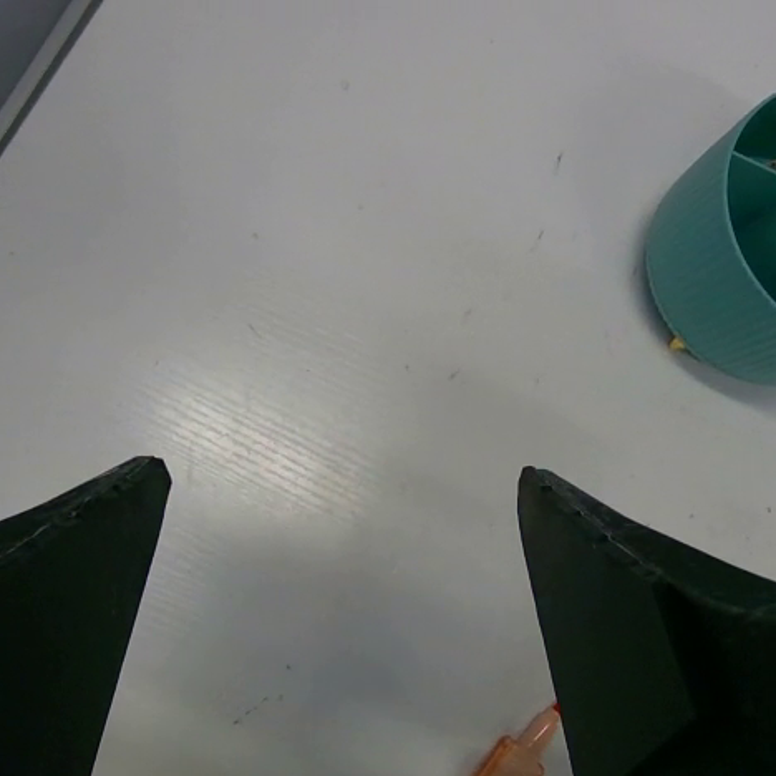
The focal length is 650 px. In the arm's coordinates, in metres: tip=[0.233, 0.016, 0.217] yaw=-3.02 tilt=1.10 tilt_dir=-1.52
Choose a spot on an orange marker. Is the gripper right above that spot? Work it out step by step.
Orange marker: at (514, 761)
Where the gripper would land: (301, 515)
Gap right in the image ≈ 0.113 m
Gap up in the image ≈ -0.125 m
Image right, in the arm's axes = (cos(yaw), sin(yaw)) = (cos(-3.02), sin(-3.02)) = (-0.993, -0.121)
Image up, in the arm's axes = (-sin(yaw), cos(yaw)) = (0.121, -0.993)
Move = gap right × image right + gap up × image up = 0.113 × (-0.993, -0.121) + (-0.125) × (0.121, -0.993) = (-0.127, 0.110) m
Goal = tip + move = (0.233, 0.016) + (-0.127, 0.110) = (0.106, 0.126) m
Length of the move = √((-0.127)² + 0.110²) = 0.168 m
Lined up (within 0.02 m)? 0.168 ≥ 0.02, so no
